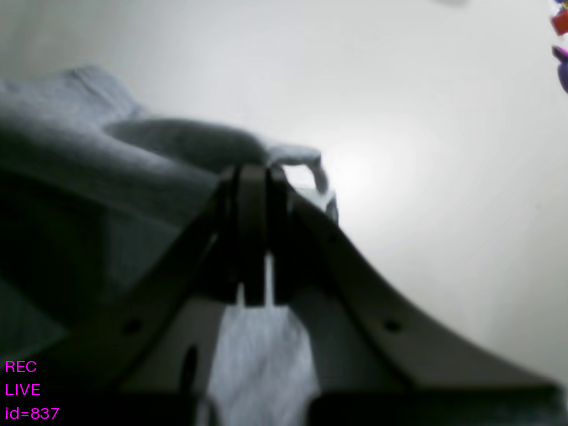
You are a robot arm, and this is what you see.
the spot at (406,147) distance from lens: 349 millimetres
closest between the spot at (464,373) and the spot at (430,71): The spot at (464,373)
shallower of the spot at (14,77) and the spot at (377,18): The spot at (14,77)
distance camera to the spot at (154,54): 225 millimetres
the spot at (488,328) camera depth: 374 millimetres
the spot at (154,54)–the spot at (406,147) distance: 256 millimetres
